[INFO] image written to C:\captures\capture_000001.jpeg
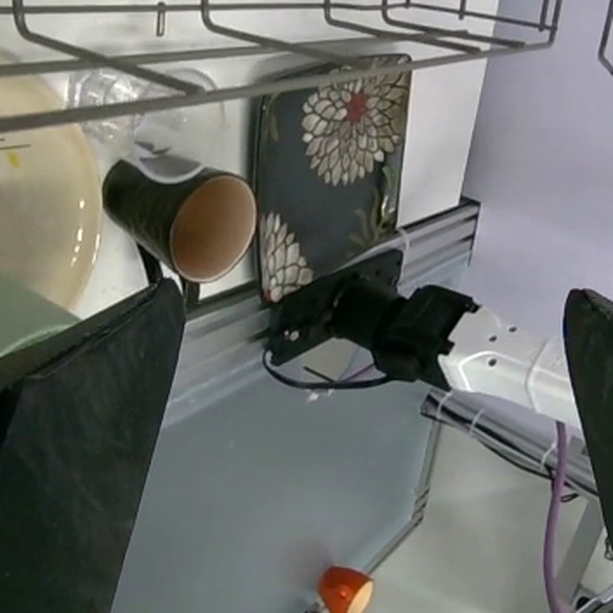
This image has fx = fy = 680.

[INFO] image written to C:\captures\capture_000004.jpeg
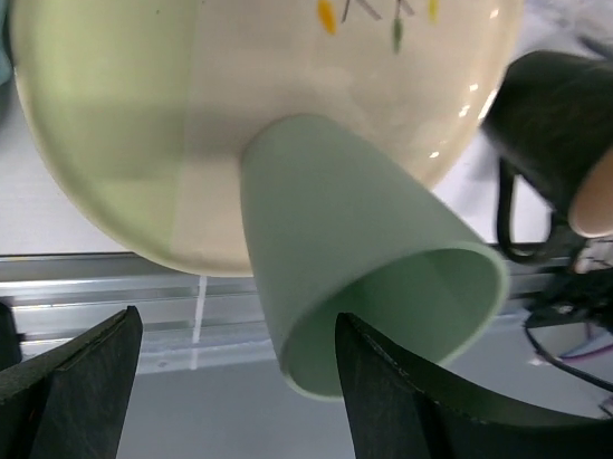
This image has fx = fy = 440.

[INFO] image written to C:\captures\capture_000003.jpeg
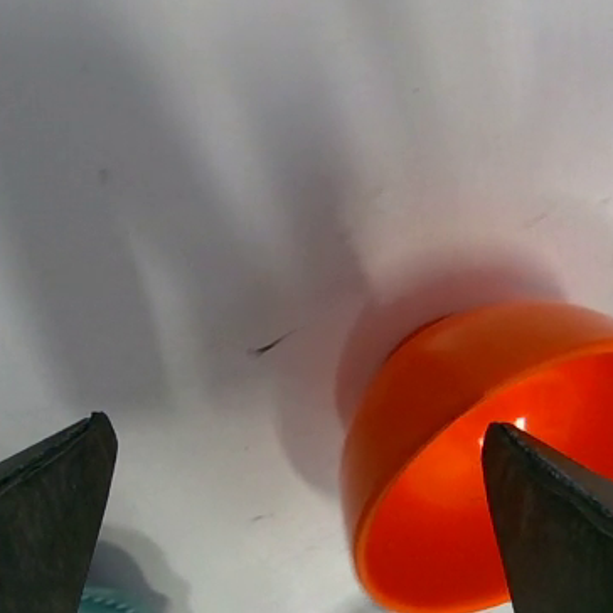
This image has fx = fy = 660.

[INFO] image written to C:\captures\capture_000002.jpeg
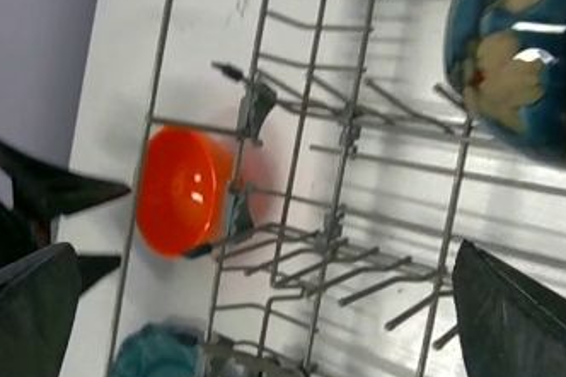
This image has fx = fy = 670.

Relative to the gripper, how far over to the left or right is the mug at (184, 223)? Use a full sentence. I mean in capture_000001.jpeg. The TCP must translate sideways to align with the mug at (184, 223), by 0.119 m left.
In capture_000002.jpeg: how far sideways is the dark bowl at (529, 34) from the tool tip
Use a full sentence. Centering the tool tip on the dark bowl at (529, 34) calls for a sideways translation of 0.105 m right.
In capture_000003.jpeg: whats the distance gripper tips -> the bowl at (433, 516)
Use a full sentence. The distance separating the bowl at (433, 516) from the fingertips is 0.095 m.
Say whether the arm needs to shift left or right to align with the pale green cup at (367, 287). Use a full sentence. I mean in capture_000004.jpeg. Relative to my fingers, the pale green cup at (367, 287) is on my right.
